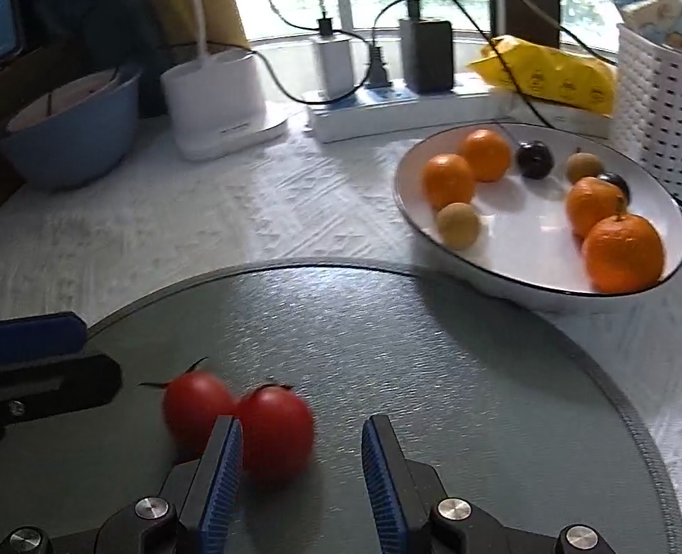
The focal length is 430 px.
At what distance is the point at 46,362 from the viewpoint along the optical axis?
4.34 inches

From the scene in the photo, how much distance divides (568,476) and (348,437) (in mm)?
86

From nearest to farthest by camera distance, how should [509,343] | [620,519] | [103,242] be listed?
1. [620,519]
2. [509,343]
3. [103,242]

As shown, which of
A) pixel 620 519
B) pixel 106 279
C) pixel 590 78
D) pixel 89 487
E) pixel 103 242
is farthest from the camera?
pixel 590 78

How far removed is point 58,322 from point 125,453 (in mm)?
63

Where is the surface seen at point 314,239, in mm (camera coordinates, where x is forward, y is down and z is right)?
(256, -22, -15)

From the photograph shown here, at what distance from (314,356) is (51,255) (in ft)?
0.754

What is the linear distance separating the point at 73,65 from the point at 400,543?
0.594 meters

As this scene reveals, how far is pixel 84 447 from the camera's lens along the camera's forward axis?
0.514ft

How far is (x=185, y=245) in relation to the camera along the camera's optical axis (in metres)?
0.265

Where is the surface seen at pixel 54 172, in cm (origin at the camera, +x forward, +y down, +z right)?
(32.2, -10.1, -25.4)

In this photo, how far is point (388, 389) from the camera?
0.171 metres

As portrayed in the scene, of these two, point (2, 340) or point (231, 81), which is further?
point (231, 81)

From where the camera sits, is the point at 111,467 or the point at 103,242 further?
the point at 103,242

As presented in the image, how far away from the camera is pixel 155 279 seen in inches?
9.51

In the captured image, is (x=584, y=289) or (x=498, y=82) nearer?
(x=584, y=289)

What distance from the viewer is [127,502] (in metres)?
0.138

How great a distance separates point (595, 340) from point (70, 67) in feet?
1.951

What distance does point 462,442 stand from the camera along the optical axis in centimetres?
14.9

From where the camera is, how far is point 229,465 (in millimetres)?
93

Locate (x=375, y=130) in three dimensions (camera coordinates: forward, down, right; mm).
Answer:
(356, -125, 31)

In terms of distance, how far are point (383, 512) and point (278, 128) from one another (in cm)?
34.6

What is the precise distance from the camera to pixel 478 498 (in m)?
0.132
